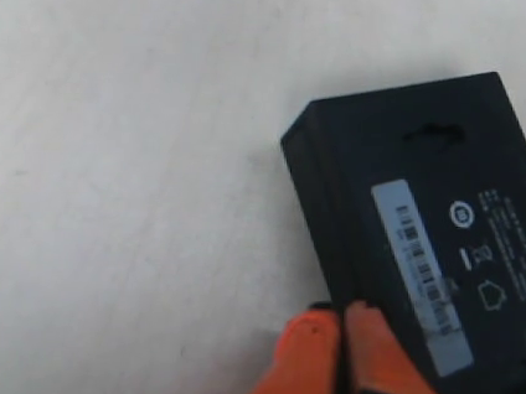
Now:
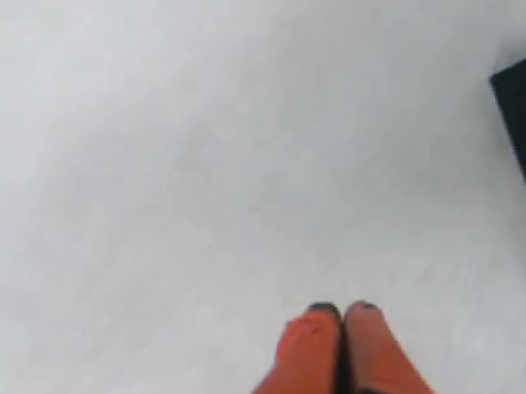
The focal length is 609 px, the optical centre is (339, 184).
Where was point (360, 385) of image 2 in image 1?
on the gripper
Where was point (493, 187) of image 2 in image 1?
hidden
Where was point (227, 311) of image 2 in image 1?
out of view
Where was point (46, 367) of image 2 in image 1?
out of view
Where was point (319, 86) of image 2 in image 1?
out of view
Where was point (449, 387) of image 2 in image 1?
out of view
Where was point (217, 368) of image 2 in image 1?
out of view
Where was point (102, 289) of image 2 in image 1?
out of view
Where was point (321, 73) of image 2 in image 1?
out of view
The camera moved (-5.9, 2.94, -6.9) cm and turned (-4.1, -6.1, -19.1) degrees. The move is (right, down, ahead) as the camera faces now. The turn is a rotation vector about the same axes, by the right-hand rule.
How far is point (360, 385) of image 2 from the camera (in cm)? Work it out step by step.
In image 1: it moves with the camera, so can't triangulate
Depth ≈ 8.7 cm
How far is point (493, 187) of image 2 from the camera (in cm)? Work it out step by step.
In image 1: hidden, so can't triangulate
Depth ≈ 19.7 cm
